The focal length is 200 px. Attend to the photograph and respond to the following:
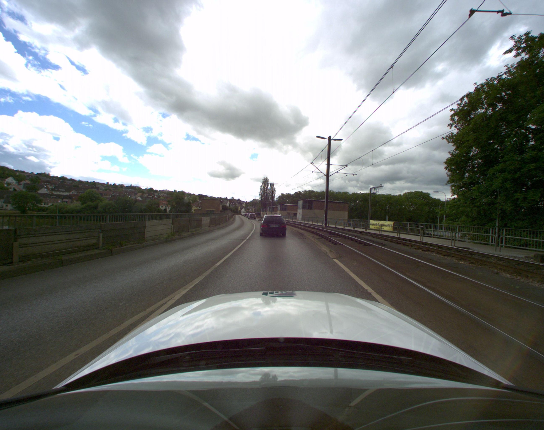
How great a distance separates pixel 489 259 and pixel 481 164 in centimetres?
1131

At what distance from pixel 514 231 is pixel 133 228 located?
68.7 feet

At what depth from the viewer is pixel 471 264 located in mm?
6841

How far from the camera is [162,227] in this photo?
1083cm

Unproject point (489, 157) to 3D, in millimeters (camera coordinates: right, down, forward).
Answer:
(15830, -4114, 14522)

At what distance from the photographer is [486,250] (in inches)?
390

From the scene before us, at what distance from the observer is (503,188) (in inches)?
466

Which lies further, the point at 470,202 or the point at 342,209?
the point at 342,209

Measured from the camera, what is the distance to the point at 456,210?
14.1 meters

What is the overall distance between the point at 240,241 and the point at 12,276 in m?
7.39

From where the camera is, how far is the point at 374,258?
6484 mm

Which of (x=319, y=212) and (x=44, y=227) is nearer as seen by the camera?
(x=44, y=227)

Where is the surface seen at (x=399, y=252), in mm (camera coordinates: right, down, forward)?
(4763, 1378, 7568)

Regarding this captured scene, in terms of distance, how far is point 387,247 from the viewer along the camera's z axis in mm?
8608

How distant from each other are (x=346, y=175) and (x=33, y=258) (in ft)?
71.5

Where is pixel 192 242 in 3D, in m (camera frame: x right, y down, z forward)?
(-3.97, 1.36, 10.28)

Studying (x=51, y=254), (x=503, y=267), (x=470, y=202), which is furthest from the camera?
(x=470, y=202)

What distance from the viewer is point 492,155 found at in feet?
47.4

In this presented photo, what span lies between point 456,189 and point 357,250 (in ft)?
51.8

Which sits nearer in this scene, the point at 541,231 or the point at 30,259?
the point at 30,259

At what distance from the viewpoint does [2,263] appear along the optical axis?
16.9ft

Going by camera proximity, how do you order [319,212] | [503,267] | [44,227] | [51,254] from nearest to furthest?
[51,254]
[503,267]
[44,227]
[319,212]

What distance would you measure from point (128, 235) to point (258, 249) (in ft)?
17.9
